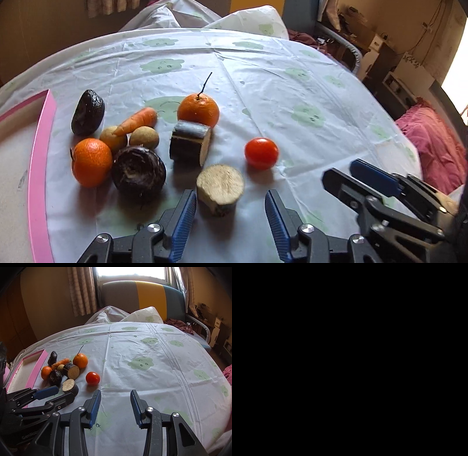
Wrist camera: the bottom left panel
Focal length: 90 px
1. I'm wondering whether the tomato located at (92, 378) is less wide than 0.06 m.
Yes.
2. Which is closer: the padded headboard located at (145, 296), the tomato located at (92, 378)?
tomato
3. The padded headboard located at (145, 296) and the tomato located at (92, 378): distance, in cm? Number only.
108
